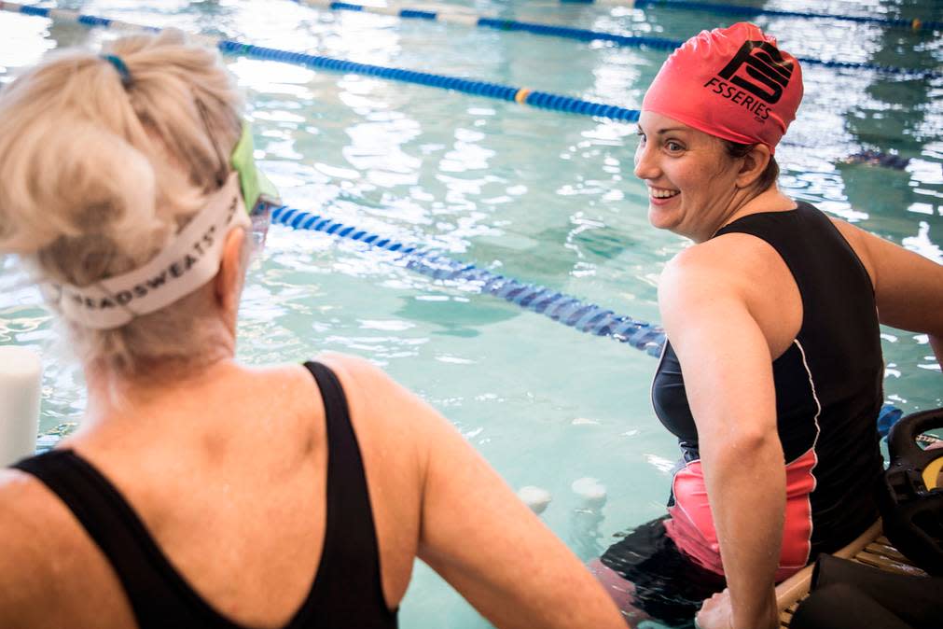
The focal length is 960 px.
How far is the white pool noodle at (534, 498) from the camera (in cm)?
334.8
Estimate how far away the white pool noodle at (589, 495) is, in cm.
357.6
